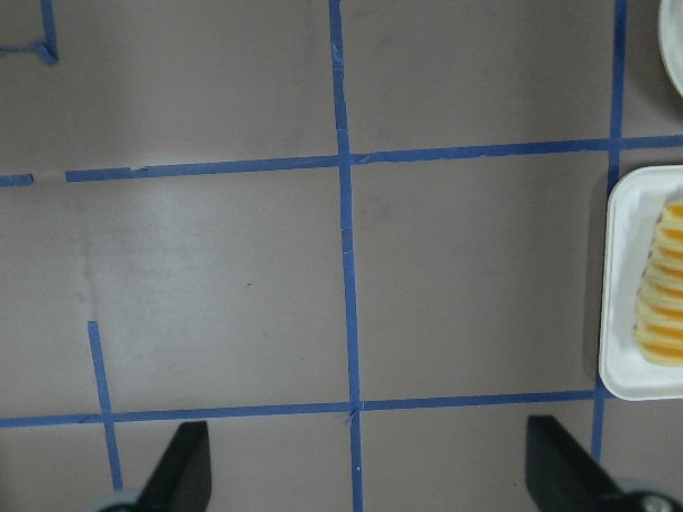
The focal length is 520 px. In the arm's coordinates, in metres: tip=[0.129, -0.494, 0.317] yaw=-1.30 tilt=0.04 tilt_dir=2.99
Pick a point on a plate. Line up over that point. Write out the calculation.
Plate: at (636, 202)
Going straight down, the gripper lands at: (344, 254)
Gap right in the picture ≈ 0.260 m
Gap up in the picture ≈ 0.042 m
Picture right, in the arm's axes = (cos(yaw), sin(yaw)) = (cos(-1.30), sin(-1.30)) = (0.267, -0.964)
Picture up, in the arm's axes = (-sin(yaw), cos(yaw)) = (0.964, 0.267)
Move = gap right × picture right + gap up × picture up = 0.260 × (0.267, -0.964) + 0.042 × (0.964, 0.267) = (0.110, -0.239) m
Target = tip + move = (0.129, -0.494) + (0.110, -0.239) = (0.239, -0.733) m
Length of the move = √(0.110² + (-0.239)²) = 0.263 m
Lined up before moving (within 0.02 m)? 0.263 ≥ 0.02, so no
